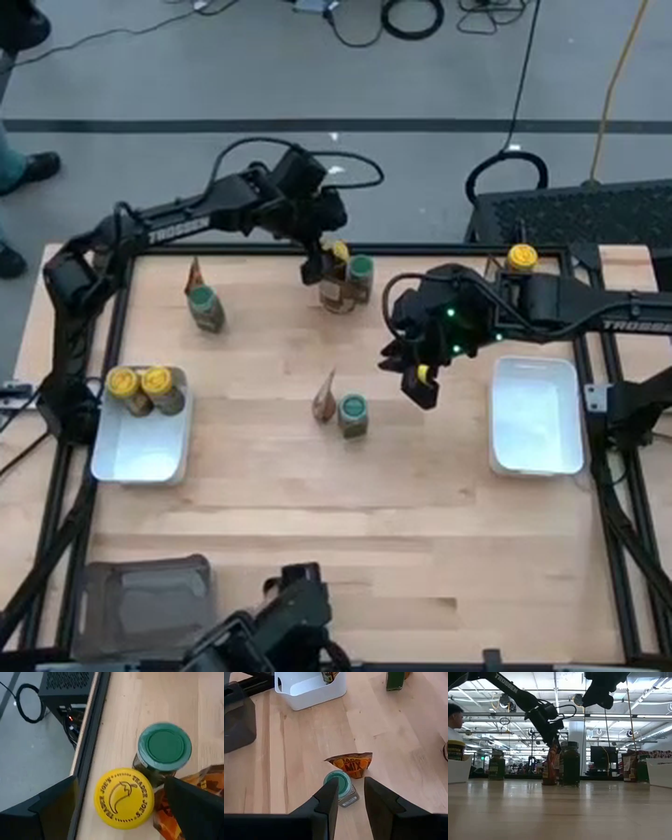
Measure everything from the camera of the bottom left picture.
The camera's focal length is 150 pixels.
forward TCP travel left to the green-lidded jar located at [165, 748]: 1 in.
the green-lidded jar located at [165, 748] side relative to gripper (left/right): Right.
